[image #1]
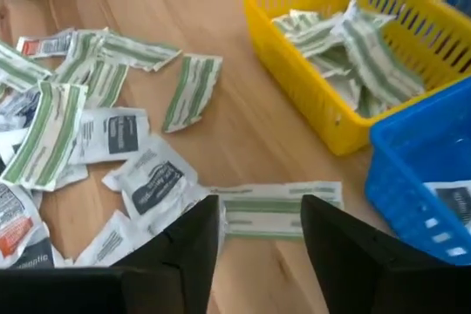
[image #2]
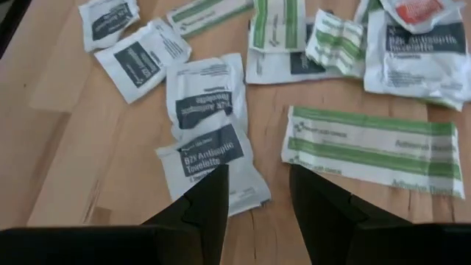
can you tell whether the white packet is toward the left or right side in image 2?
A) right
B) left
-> B
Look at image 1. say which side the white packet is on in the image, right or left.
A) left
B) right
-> A
